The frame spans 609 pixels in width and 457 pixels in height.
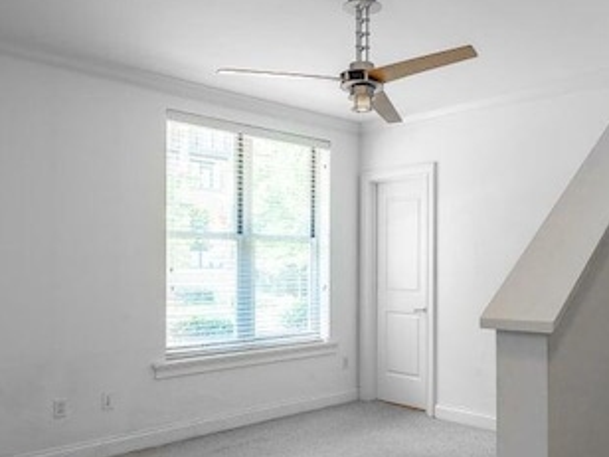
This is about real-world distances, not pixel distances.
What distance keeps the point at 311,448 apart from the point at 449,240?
6.65 feet

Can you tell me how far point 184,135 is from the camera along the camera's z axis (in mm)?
4564

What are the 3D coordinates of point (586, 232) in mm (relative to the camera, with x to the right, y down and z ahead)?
(619, 9, 1199)

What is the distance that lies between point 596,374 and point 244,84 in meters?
3.74

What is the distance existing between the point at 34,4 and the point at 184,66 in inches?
40.3

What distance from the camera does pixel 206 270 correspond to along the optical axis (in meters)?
4.58

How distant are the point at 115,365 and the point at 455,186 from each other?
9.62 feet

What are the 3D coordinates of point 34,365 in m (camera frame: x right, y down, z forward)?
(-1.63, 0.85, 3.75)

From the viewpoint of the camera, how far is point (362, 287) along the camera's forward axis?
5.45 meters

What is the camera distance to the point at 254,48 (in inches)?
147

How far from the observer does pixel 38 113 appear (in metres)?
3.90

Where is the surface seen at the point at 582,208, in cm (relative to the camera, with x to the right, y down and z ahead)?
(65, -5, 127)

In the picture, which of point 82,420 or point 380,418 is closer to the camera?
point 82,420

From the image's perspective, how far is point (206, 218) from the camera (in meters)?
4.60

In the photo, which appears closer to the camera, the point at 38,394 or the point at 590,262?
the point at 590,262

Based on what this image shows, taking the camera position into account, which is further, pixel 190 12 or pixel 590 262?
pixel 190 12

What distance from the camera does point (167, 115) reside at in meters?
4.44

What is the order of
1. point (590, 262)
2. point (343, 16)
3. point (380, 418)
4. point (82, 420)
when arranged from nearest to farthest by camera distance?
point (590, 262), point (343, 16), point (82, 420), point (380, 418)

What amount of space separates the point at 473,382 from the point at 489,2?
2875mm

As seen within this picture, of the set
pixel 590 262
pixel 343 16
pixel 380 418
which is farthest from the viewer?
pixel 380 418

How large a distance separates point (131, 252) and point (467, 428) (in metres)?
2.85

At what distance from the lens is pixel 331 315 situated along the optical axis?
5246 millimetres

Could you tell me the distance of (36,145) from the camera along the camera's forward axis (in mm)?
3873
